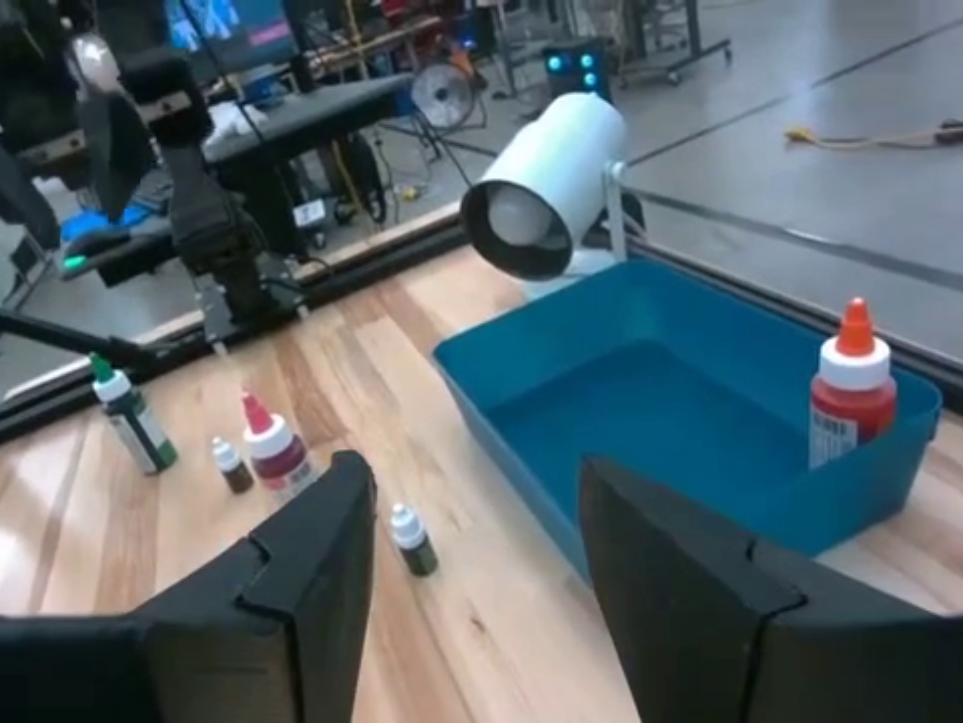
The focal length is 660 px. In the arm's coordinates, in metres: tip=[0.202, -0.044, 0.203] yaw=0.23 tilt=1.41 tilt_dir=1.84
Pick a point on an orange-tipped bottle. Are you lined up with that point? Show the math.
Orange-tipped bottle: at (851, 388)
Going straight down, the gripper lands: below the picture
Error right in the picture: about 0.165 m
Error up in the picture: about 0.174 m
Picture right, in the arm's axes = (cos(yaw), sin(yaw)) = (cos(0.23), sin(0.23)) = (0.974, 0.228)
Picture up, in the arm's axes = (-sin(yaw), cos(yaw)) = (-0.228, 0.974)
Move = error right * picture right + error up * picture up = 0.165 * (0.974, 0.228) + 0.174 * (-0.228, 0.974) = (0.121, 0.207) m
New position = tip + move = (0.202, -0.044) + (0.121, 0.207) = (0.323, 0.163) m
Length of the move = sqrt(0.121^2 + 0.207^2) = 0.240 m
Lined up (within 0.02 m)? 0.240 >= 0.02, so no
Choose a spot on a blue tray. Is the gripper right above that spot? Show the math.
Blue tray: at (638, 370)
Going straight down, the gripper lands: below the picture
Error right in the picture: about 0.109 m
Error up in the picture: about 0.351 m
Picture right, in the arm's axes = (cos(yaw), sin(yaw)) = (cos(0.23), sin(0.23)) = (0.974, 0.228)
Picture up, in the arm's axes = (-sin(yaw), cos(yaw)) = (-0.228, 0.974)
Move = error right * picture right + error up * picture up = 0.109 * (0.974, 0.228) + 0.351 * (-0.228, 0.974) = (0.026, 0.367) m
New position = tip + move = (0.202, -0.044) + (0.026, 0.367) = (0.228, 0.323) m
Length of the move = sqrt(0.026^2 + 0.367^2) = 0.368 m
Lined up (within 0.02 m)? 0.368 >= 0.02, so no
